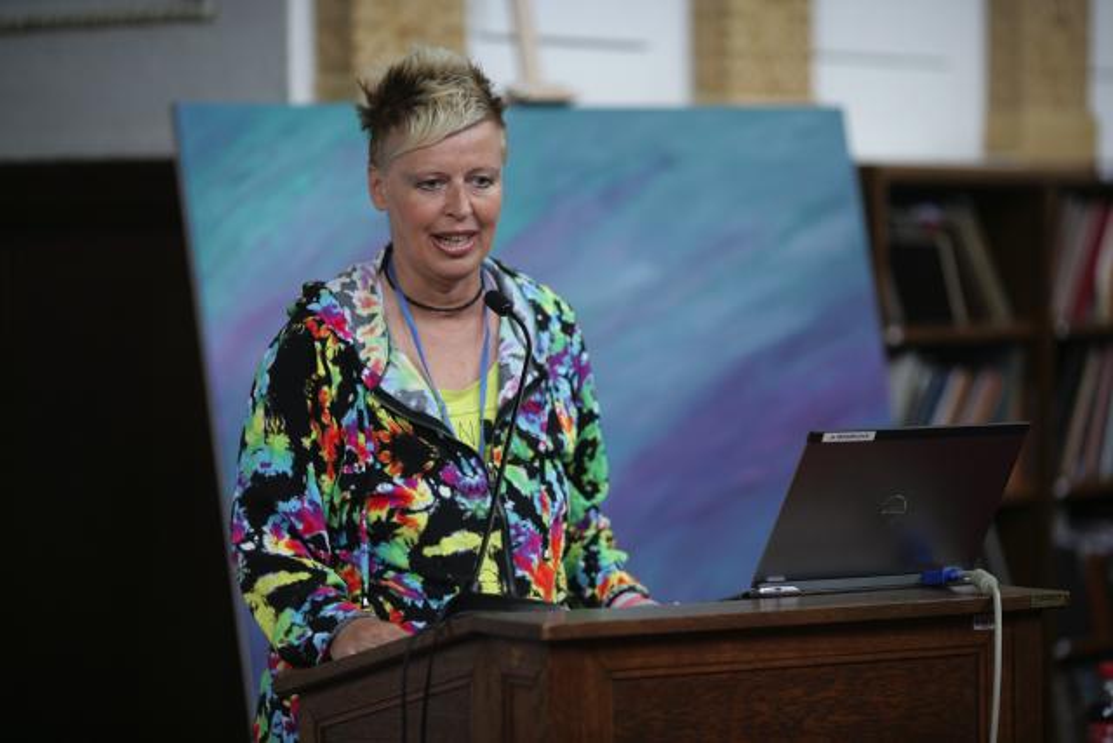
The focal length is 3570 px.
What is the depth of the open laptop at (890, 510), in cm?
487.5
